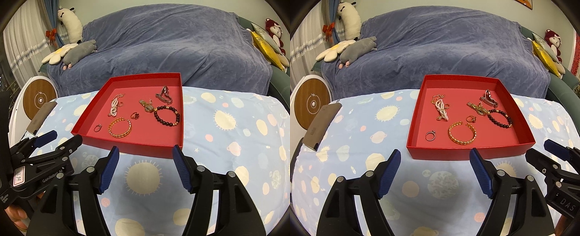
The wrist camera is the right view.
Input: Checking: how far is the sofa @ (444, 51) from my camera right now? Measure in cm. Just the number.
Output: 66.1
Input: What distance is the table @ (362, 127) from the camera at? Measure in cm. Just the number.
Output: 24.9
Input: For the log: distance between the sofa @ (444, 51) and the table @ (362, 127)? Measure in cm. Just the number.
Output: 69.6
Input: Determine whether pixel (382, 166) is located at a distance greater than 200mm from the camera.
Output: No
